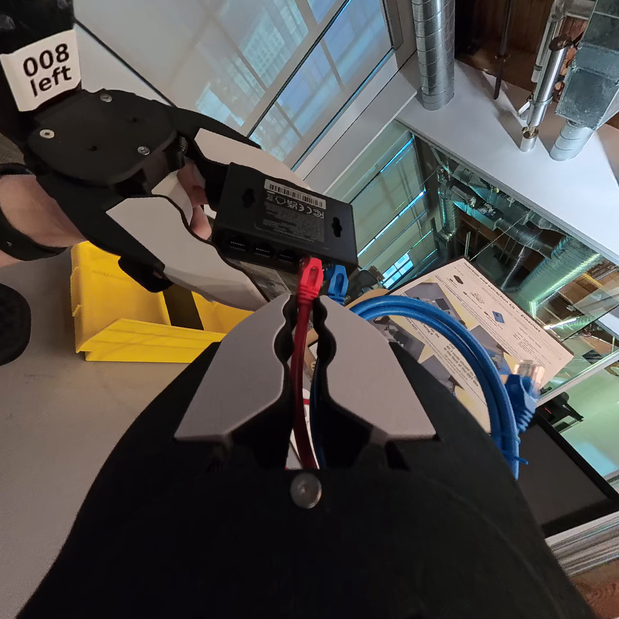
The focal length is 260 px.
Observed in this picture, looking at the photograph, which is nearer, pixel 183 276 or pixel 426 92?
pixel 183 276

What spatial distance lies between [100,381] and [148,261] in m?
0.317

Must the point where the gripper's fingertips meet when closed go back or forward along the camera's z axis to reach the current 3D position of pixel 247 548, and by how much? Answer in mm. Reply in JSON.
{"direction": "back", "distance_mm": 102}

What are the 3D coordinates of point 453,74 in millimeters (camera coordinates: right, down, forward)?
(1452, -2366, 2620)

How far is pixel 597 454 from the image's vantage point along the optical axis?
3240mm

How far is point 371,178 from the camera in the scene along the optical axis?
4318mm

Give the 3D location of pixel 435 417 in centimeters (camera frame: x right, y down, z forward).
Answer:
(3.3, 2.8, 6.8)

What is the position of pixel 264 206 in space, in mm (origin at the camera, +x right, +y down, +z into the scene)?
(-26, -60, 150)

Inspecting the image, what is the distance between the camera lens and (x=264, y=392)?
0.246ft

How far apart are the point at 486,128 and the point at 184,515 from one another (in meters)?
3.634

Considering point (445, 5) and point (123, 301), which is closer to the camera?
point (123, 301)

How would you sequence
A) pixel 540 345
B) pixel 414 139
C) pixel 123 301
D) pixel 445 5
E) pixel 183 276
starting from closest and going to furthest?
pixel 183 276
pixel 123 301
pixel 540 345
pixel 445 5
pixel 414 139

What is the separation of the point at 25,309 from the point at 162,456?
414 mm

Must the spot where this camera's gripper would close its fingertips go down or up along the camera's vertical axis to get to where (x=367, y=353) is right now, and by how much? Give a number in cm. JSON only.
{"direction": "down", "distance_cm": 2.2}

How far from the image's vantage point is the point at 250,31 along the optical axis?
2.185m

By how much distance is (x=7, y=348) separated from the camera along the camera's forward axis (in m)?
0.283

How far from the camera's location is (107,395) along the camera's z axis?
336 millimetres

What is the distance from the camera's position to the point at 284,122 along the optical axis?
289.8 centimetres

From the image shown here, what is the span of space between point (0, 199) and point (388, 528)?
0.302 m

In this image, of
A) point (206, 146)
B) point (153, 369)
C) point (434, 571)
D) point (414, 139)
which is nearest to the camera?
point (434, 571)

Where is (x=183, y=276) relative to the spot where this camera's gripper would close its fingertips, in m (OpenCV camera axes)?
(-0.061, -0.010, -0.016)

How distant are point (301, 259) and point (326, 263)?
0.049ft

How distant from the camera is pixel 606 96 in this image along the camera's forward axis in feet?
5.310

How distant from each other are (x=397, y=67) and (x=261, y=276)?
9.513 ft

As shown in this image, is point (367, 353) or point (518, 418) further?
point (518, 418)

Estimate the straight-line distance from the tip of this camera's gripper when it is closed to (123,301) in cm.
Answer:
44.4

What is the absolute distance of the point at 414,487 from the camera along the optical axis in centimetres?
5.1
